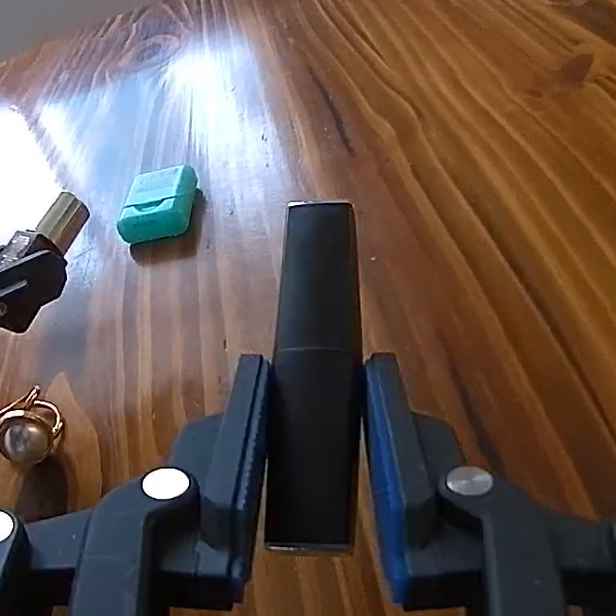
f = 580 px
[request] Planning a pinch grasp: is the long black tube seen at <316, 335> narrower than the 0.3 inches finger gap?
[reply] No.
[request] How far is the long black tube seen at <316, 335> from where the picture was taken? Tell me briefly.
[reply] 4.6 inches from the camera.
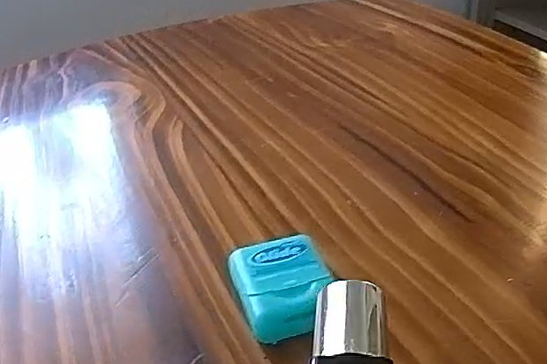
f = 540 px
[request] Planning a pinch grasp: is the teal case seen at <280, 287> narrower than the 3.8 inches finger gap?
[reply] Yes.
[request] How far is the teal case seen at <280, 287> from where the picture was taken? Tell me briefly.
[reply] 8.7 inches from the camera.
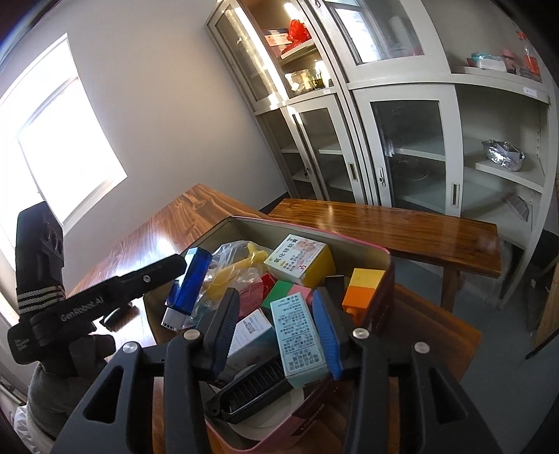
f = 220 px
[request] Planning a pinch grasp: is the yellow-and-white carton seen at <300, 258> narrower than the 6.3 inches finger gap?
[reply] Yes.
[request] How far is the black comb seen at <254, 388> from where the picture was taken? Tell me briefly.
[reply] 4.7 inches from the camera.
